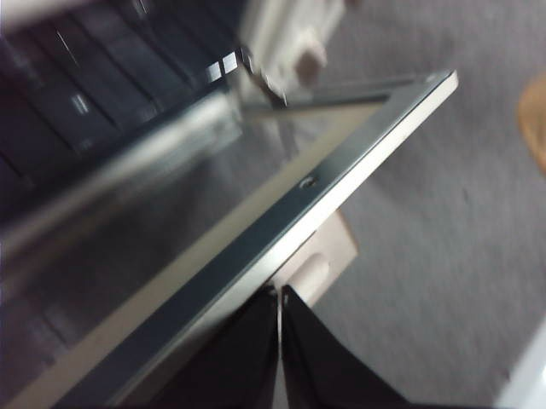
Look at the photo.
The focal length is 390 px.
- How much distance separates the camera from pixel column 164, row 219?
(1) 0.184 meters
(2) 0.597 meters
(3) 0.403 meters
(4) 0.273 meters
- (4) 0.273 meters
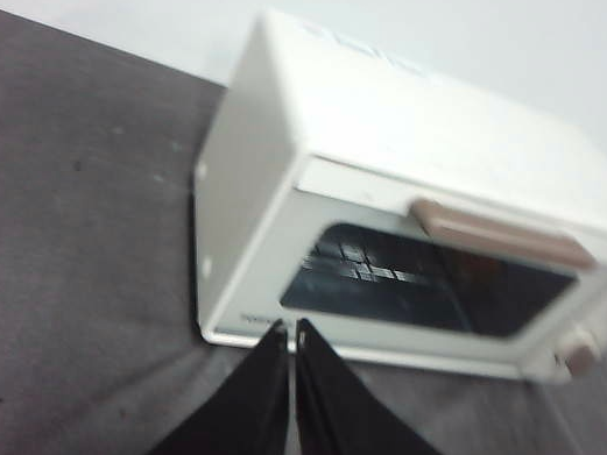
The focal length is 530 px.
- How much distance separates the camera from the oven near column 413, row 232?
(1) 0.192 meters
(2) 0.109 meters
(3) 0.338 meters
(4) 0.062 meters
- (3) 0.338 meters
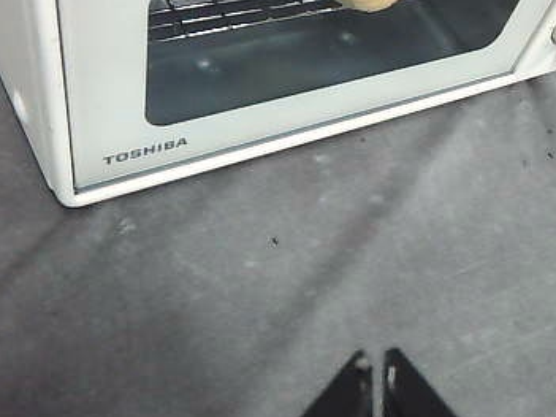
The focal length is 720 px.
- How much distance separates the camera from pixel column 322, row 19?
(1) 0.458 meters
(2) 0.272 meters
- (1) 0.458 meters
